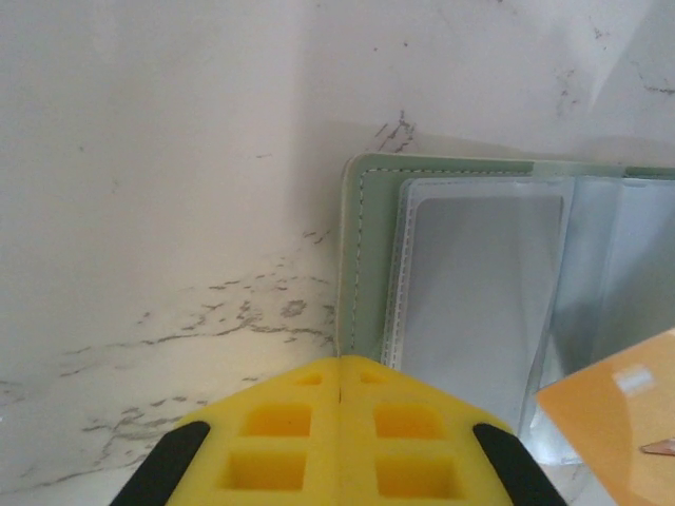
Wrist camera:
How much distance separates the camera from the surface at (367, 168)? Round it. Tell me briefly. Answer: The surface at (367, 168) is at a depth of 9 centimetres.
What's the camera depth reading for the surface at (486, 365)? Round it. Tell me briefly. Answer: The depth of the surface at (486, 365) is 11 centimetres.
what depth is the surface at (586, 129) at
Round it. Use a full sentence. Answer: The distance from the camera to the surface at (586, 129) comes out to 12 centimetres.
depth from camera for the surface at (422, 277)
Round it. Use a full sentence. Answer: The camera is separated from the surface at (422, 277) by 10 centimetres.
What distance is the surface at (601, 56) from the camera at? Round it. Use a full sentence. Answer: From the viewpoint of this photo, the surface at (601, 56) is 12 centimetres away.
